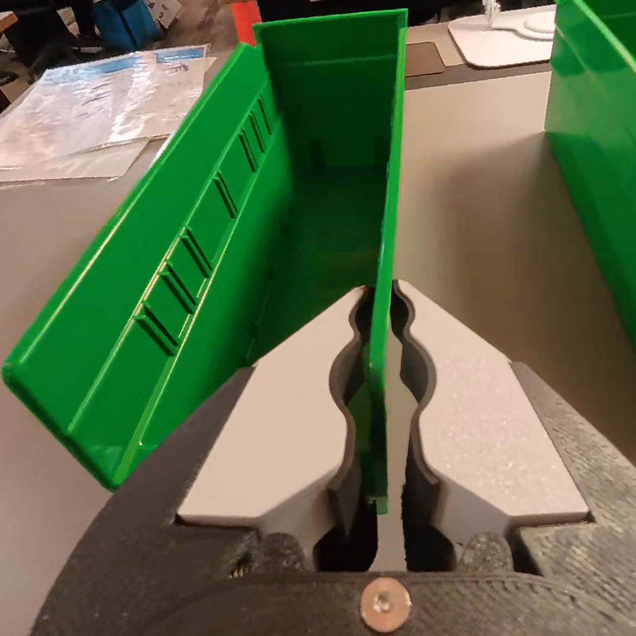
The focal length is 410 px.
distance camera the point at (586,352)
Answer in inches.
7.6 inches
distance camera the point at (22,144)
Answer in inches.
19.3 inches
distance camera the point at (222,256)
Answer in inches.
8.6 inches
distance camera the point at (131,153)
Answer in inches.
17.1 inches
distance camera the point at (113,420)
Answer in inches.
5.8 inches
